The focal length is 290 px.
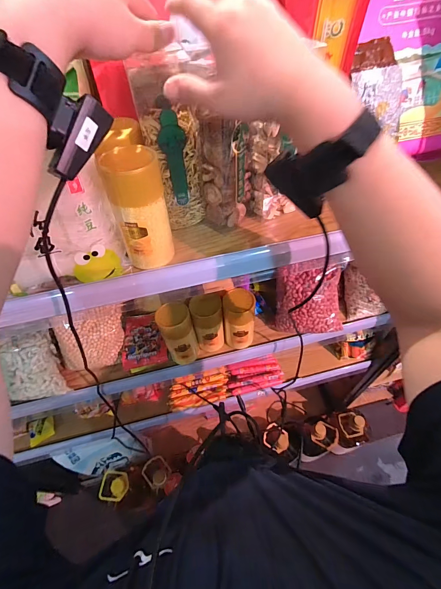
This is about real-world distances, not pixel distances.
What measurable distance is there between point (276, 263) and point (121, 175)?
0.237 metres

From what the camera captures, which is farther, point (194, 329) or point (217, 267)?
point (194, 329)

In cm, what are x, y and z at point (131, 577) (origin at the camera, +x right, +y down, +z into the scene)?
(-6.5, 20.4, 21.0)

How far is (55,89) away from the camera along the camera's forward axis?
0.205m

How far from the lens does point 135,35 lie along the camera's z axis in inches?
9.96

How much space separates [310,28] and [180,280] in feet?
1.062

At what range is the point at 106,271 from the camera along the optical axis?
38.0cm

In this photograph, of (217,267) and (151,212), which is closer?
(151,212)

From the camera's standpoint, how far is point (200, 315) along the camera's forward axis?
1.844 feet

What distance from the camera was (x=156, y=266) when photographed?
39.1cm

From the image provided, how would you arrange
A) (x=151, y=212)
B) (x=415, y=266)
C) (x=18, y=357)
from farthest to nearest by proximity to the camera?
(x=18, y=357)
(x=151, y=212)
(x=415, y=266)

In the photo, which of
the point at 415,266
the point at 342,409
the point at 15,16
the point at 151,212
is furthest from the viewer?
the point at 342,409

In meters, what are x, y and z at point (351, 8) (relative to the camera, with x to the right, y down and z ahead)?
(0.143, -0.313, 0.319)

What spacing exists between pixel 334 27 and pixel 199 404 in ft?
2.832

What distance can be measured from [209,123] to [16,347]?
1.792 feet

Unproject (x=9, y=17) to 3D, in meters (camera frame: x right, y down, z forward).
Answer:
(-0.134, -0.175, 0.184)

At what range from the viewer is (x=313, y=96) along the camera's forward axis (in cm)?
21.8

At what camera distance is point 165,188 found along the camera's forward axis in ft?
1.287

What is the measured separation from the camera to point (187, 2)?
0.778 ft

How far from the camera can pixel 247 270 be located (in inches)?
16.80

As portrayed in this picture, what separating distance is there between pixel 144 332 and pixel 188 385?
323mm

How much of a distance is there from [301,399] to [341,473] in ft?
1.158

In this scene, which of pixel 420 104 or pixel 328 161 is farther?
pixel 420 104
